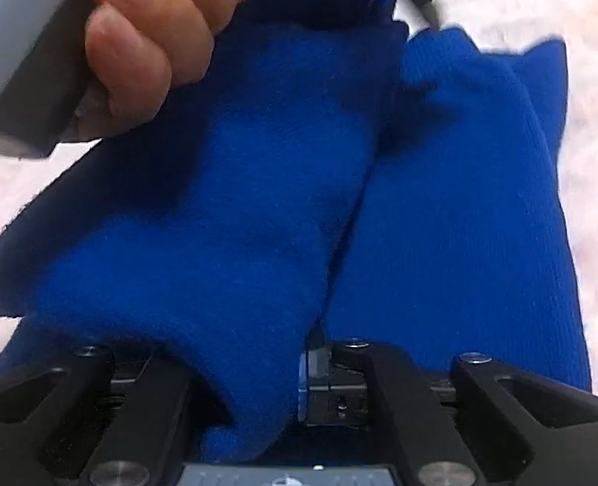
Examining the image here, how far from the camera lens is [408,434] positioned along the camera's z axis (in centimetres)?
6.9

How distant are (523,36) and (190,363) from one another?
296 millimetres

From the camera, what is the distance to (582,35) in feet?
0.91

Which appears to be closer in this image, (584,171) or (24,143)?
(24,143)

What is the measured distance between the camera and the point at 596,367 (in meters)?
0.13

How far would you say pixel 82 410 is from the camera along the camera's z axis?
7.5 centimetres

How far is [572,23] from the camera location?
0.29 m

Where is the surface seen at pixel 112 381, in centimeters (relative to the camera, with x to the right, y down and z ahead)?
(-3.1, 2.3, 8.7)

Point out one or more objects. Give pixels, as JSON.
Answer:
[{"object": "small garment", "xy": [262, 163]}]

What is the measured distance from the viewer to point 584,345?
4.85 inches

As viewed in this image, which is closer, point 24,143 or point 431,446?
point 431,446

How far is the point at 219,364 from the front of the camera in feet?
0.30

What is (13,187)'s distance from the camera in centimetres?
36.9

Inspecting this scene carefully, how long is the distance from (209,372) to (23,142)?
0.193ft

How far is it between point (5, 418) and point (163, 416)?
2.4 cm

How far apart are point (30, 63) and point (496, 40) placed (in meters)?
0.29

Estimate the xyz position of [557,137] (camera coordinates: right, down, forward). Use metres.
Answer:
(0.105, -0.041, 0.206)

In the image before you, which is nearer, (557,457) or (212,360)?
(557,457)
